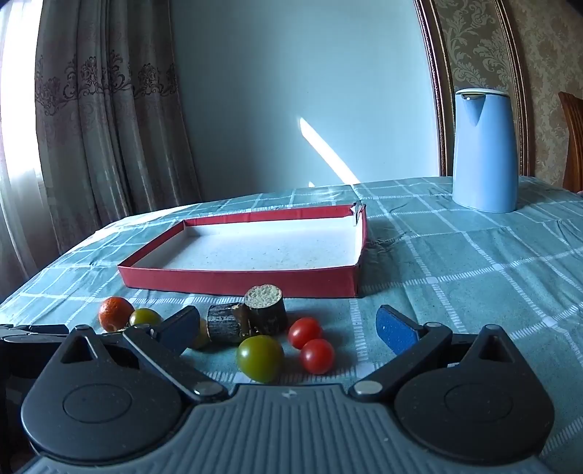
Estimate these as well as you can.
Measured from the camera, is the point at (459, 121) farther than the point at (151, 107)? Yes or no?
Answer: No.
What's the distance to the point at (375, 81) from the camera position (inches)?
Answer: 36.3 in.
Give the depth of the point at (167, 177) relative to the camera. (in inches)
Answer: 48.9 in.
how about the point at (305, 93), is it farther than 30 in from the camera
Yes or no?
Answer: Yes.
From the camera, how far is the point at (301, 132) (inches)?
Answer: 44.7 in.
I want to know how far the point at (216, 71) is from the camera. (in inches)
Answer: 44.3 in.
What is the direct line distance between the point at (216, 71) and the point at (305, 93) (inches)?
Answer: 19.0 in.
